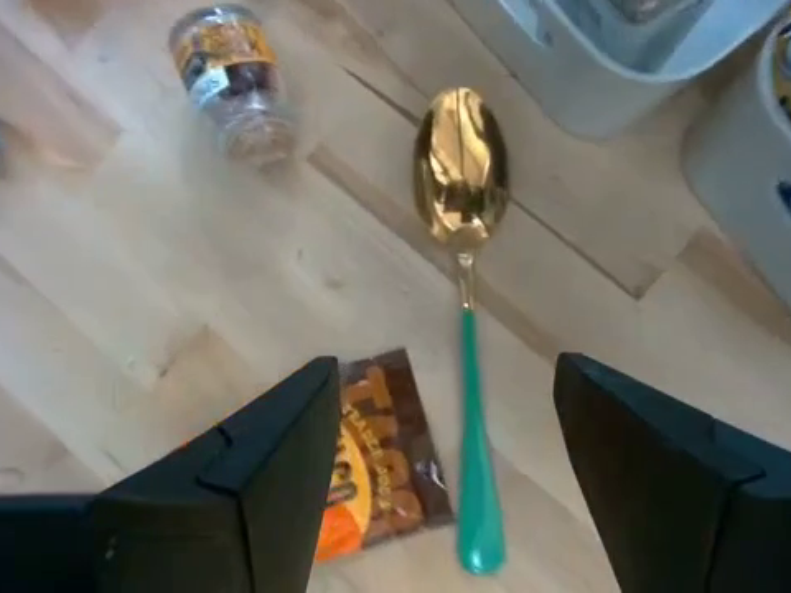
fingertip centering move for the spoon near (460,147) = Right: 0.4 inches, up: 1.4 inches
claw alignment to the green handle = Right: 0.9 inches, down: 4.8 inches
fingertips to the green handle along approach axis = 3.2 inches
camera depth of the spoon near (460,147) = 8.2 inches
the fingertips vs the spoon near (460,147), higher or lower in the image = Lower
